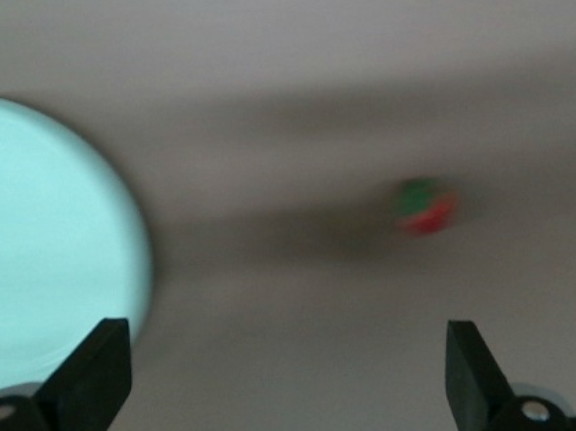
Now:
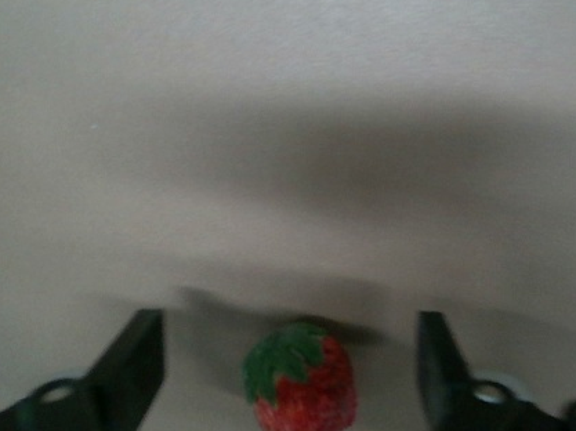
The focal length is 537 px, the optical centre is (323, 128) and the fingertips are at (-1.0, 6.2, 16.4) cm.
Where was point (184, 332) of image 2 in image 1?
[307, 223]
